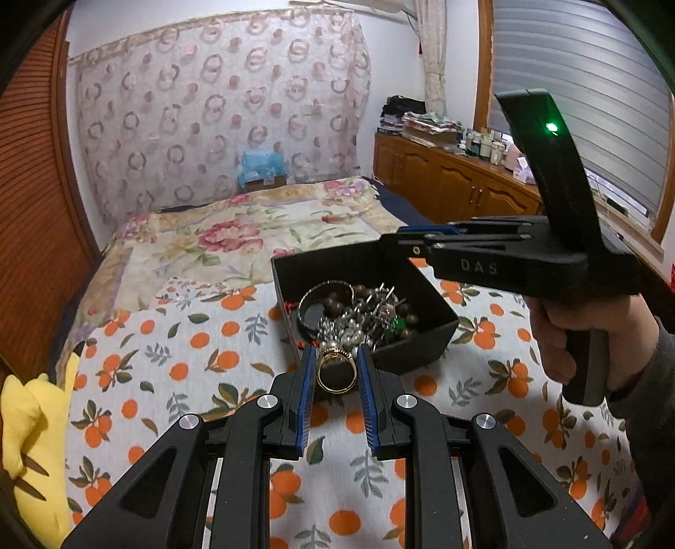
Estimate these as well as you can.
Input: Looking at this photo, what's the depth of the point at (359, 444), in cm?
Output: 16.9 cm, roughly.
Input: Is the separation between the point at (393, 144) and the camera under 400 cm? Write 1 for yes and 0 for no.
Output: 1
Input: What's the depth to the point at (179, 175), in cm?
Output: Its depth is about 153.7 cm.
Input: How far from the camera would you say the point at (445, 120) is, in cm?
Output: I'd say 144.2 cm.
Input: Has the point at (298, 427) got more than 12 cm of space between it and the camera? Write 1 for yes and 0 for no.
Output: 0
